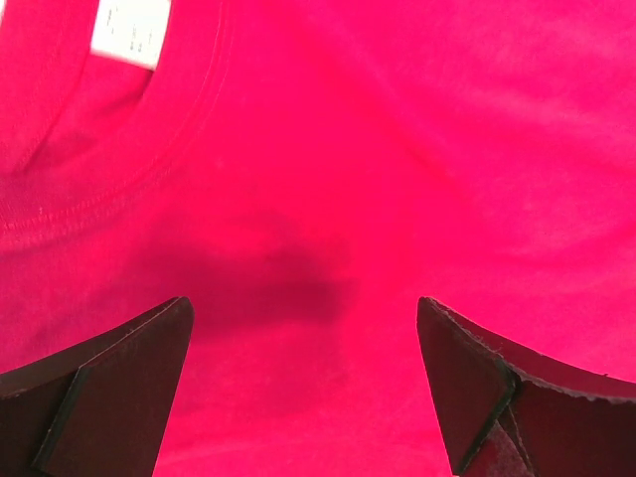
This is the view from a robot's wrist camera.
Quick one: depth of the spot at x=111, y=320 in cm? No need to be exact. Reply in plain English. Along the camera's viewing axis, the spot at x=111, y=320 is 17 cm out.
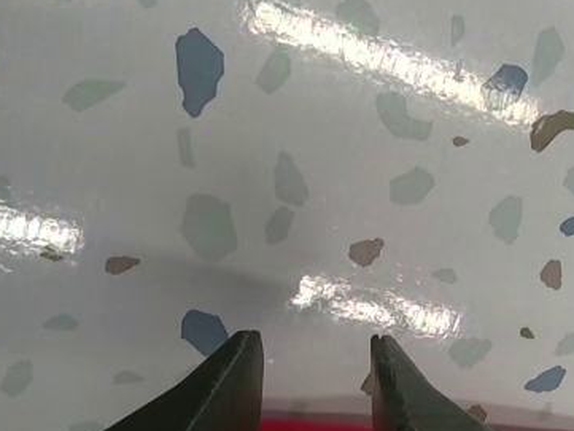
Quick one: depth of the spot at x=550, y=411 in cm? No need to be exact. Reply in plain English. Along the camera's viewing axis, the spot at x=550, y=411 is 21 cm out.
